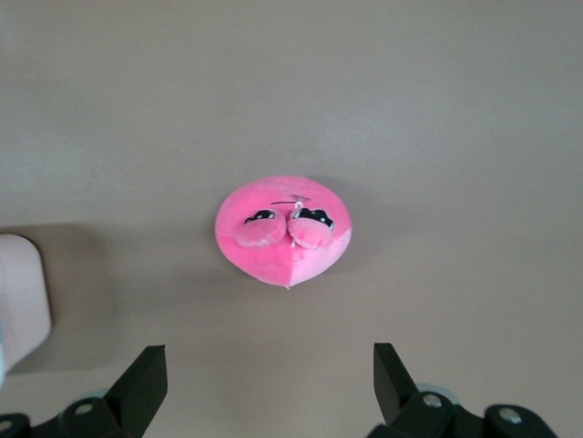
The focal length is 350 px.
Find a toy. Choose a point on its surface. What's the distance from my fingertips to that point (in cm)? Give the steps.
Where the fingertips would meet: at (270, 349), depth ≈ 16.4 cm
Toy: at (284, 231), depth ≈ 39.9 cm
Forward = object depth - fingertip depth = 39.9 - 16.4 = 23.5 cm
Right of the fingertips ≈ 0.1 cm
Down from the fingertips ≈ -4.8 cm
Distance = √(forward² + right² + down²) = √(23.5² + 0.1² + (-4.8)²) = 24.0 cm
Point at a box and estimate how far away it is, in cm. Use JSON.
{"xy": [20, 292], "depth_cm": 52.0}
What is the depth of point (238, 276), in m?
0.592
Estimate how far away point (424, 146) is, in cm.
55.9
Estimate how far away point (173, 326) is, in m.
0.605
